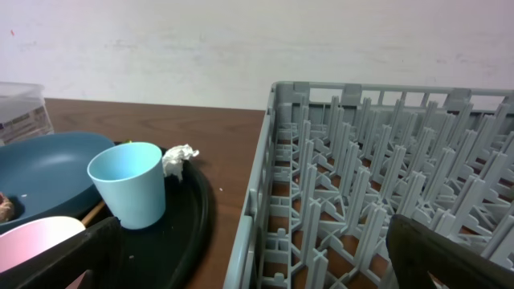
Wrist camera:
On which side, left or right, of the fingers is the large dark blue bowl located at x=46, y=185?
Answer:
Left
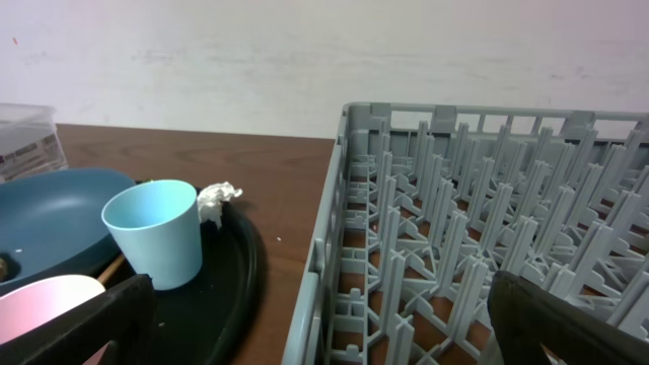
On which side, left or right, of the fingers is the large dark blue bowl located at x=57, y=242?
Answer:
Left
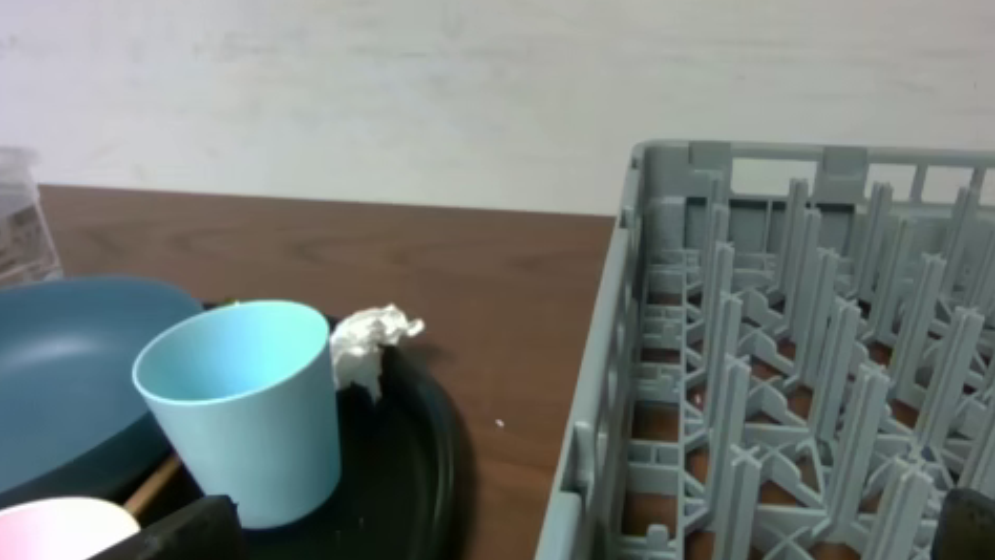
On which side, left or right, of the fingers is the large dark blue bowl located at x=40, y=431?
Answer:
Left
